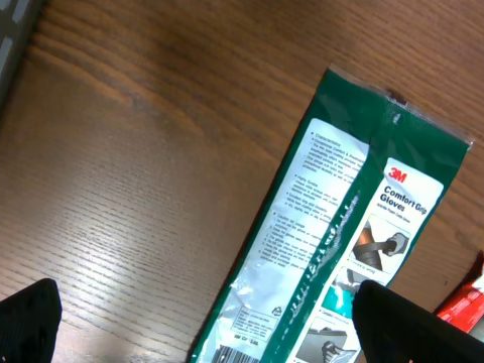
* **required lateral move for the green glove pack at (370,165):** right
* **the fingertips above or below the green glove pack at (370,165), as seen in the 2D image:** below
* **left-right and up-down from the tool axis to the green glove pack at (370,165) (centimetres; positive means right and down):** 12.9, 2.7
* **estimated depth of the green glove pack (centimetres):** 25.3
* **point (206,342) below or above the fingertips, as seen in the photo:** below
